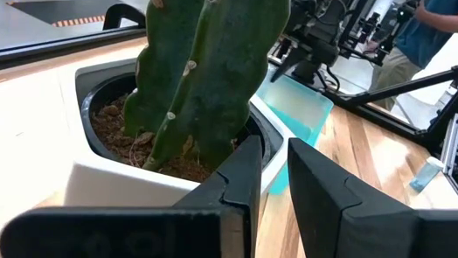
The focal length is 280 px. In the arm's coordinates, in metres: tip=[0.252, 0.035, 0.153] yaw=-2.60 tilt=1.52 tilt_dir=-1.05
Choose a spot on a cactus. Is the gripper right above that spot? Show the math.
Cactus: pixel (242, 17)
Going straight down, the gripper lands: below the image
Gap right in the image ≈ -0.029 m
Gap up in the image ≈ 0.048 m
Image right, in the arm's axes = (cos(yaw), sin(yaw)) = (cos(-2.60), sin(-2.60)) = (-0.857, -0.516)
Image up, in the arm's axes = (-sin(yaw), cos(yaw)) = (0.516, -0.857)
Move = gap right × image right + gap up × image up = -0.029 × (-0.857, -0.516) + 0.048 × (0.516, -0.857) = (0.050, -0.026) m
New position = tip + move = (0.252, 0.035) + (0.050, -0.026) = (0.302, 0.009) m
Distance to move = √(0.050² + (-0.026)²) = 0.056 m
Lined up (within 0.02 m)? 0.056 ≥ 0.02, so no
